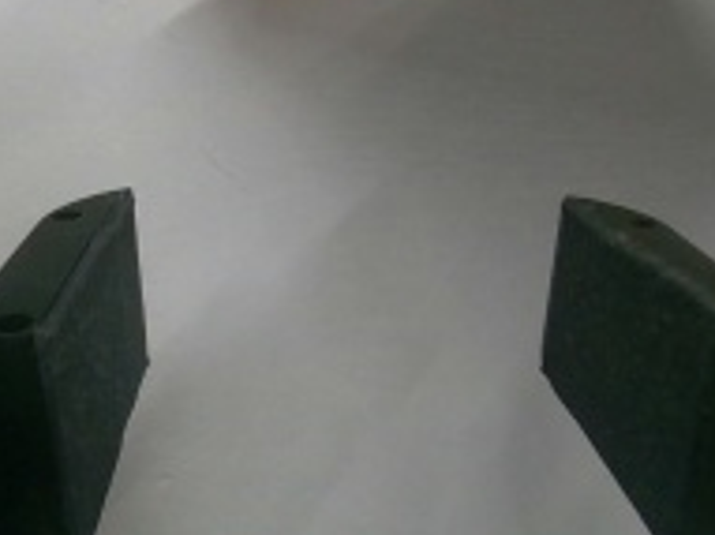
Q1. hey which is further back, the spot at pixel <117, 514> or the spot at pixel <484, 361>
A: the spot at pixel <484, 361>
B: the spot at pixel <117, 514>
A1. A

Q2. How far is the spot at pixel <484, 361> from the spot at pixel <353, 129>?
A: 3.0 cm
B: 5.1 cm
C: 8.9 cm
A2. B

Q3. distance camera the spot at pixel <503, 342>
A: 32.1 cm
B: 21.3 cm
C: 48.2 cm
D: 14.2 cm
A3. D

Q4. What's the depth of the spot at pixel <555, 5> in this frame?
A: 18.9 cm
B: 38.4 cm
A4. A

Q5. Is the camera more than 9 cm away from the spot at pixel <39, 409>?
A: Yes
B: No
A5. B

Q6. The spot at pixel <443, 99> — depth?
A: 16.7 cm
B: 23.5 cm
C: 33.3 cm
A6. A

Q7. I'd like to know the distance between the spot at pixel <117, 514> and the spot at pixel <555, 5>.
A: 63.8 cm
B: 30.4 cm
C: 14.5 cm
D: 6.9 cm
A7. C

